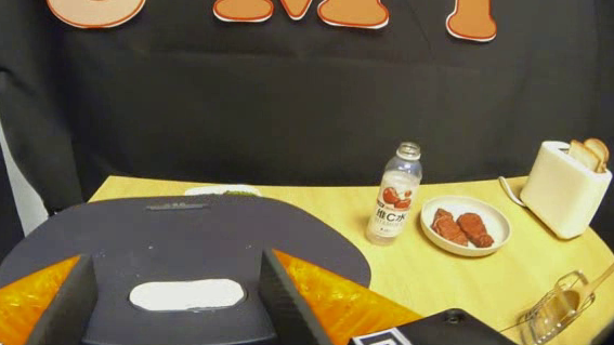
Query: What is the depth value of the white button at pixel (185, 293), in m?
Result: It's roughly 0.140 meters from the lens.
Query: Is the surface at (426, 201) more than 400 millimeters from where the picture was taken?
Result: Yes.
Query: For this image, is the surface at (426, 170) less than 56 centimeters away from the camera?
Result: No.
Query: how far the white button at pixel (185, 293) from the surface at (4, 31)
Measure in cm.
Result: Approximately 86.8 centimeters.
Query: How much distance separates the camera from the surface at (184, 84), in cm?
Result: Roughly 65.3 centimeters.
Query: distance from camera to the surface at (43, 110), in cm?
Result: Looks like 68.5 centimeters.
